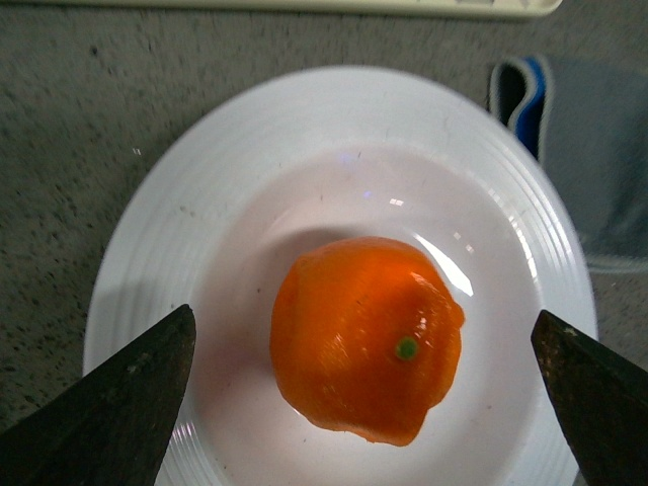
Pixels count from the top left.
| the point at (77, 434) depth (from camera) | 61 mm. |
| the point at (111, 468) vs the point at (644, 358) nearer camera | The point at (111, 468). |
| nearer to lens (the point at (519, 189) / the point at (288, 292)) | The point at (288, 292). |
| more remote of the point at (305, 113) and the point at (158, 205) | The point at (305, 113). |
